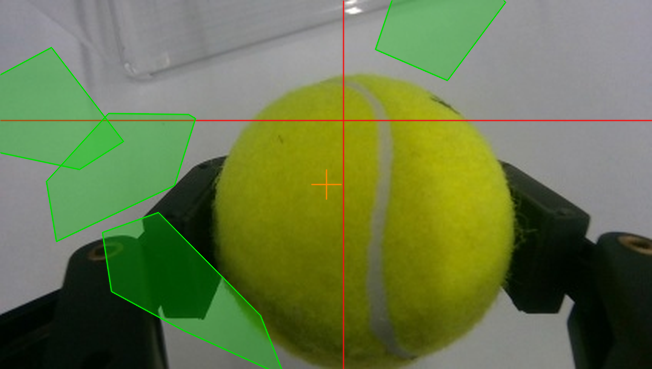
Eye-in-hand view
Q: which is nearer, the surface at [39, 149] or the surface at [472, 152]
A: the surface at [472, 152]
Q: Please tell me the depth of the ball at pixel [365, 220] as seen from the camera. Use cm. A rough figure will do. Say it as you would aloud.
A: six centimetres
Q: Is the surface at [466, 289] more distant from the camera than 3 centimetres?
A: yep
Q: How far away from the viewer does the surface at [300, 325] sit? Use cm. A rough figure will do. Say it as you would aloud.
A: six centimetres
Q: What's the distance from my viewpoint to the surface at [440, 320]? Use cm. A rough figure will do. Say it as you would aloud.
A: six centimetres
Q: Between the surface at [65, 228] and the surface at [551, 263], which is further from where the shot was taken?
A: the surface at [65, 228]
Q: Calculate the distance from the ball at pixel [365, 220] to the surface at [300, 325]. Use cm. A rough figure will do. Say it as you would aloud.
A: two centimetres
